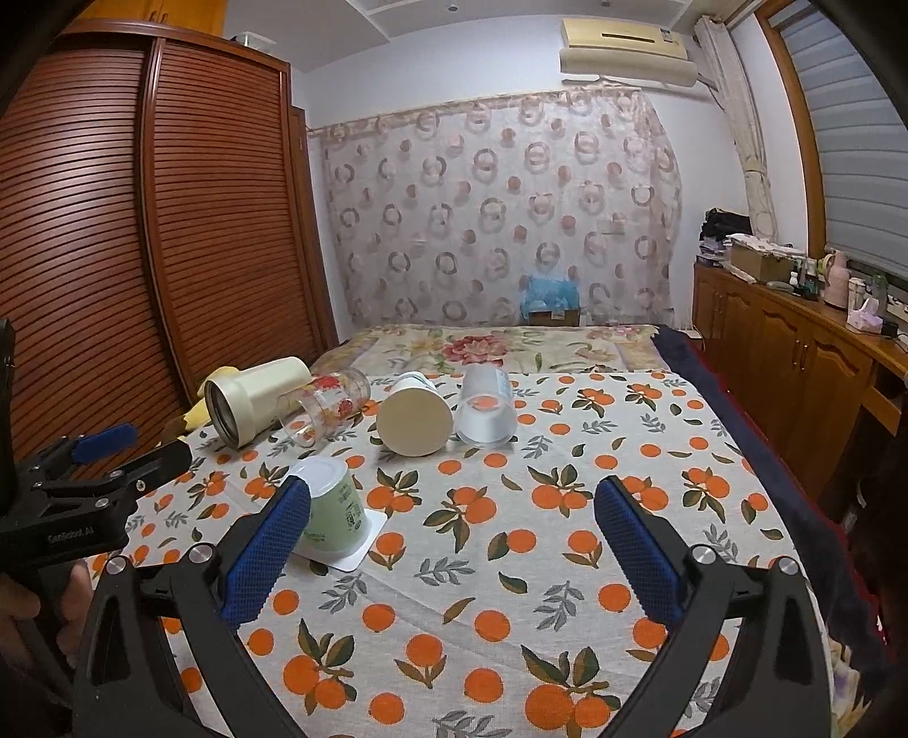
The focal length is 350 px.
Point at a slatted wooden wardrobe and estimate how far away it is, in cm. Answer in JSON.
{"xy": [193, 193], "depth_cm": 74.0}
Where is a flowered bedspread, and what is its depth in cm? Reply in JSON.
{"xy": [389, 349], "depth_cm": 140.2}
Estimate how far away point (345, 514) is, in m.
0.221
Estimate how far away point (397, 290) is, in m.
2.327
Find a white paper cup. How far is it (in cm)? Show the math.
Pixel: (414, 424)
Opposite edges: (386, 398), (447, 439)
Size in the image = sqrt((447 - 386)^2 + (439 - 398)^2) = 73 px
Real size: about 7.0 cm
Depth = focal length * real size / size in the image = 350 * 7.0 / 73 = 33.6 cm
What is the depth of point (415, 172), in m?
1.950
